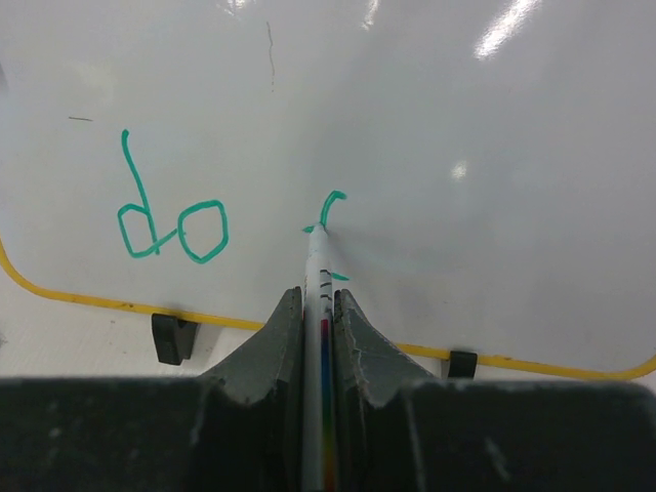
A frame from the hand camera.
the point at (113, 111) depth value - 18.9 cm.
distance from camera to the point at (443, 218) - 19.0 cm.
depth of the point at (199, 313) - 24.0 cm.
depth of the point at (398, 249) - 20.1 cm.
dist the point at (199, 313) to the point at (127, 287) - 4.2 cm.
